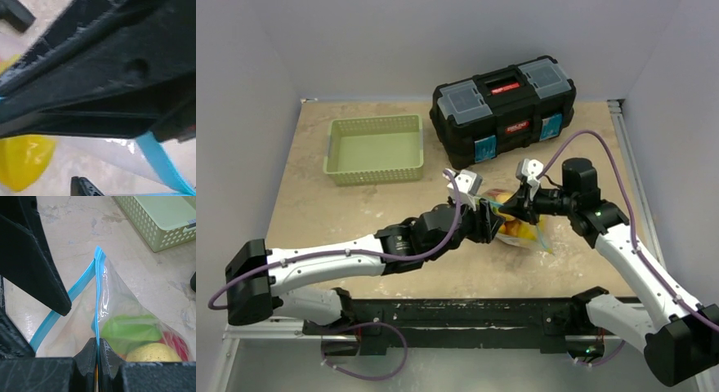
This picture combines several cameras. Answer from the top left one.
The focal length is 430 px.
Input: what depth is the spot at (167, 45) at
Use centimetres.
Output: About 12.9 cm.
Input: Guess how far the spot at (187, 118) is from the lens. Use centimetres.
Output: Close to 17.1 cm.
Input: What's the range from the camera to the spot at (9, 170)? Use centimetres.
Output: Roughly 27.8 cm from the viewpoint.
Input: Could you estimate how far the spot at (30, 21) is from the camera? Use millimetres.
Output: Its depth is about 455 mm.
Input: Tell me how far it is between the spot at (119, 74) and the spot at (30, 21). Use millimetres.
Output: Estimated: 334 mm.
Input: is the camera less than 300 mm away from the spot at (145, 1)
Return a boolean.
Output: true
